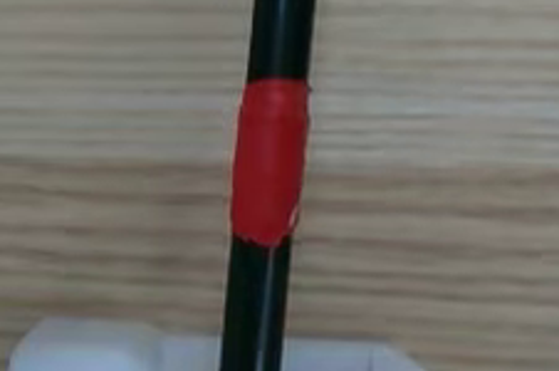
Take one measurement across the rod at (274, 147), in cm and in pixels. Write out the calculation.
Real size ≈ 1.2 cm
Edge pixels: (238, 144), (302, 151)
Size in pixels = √((302 − 238)² + (151 − 144)²) = 64 px
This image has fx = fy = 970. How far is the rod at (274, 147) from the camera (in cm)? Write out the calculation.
Distance from the camera = focal length × real size ÷ size in pixels = 970 × 1.2 ÷ 64 = 18.2 cm
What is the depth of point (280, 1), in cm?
18.2
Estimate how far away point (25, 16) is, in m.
0.21
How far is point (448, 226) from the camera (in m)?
0.21
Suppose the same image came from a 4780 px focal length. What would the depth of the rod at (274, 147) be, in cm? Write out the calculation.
Distance from the camera = focal length × real size ÷ size in pixels = 4780 × 1.2 ÷ 64 = 89.6 cm
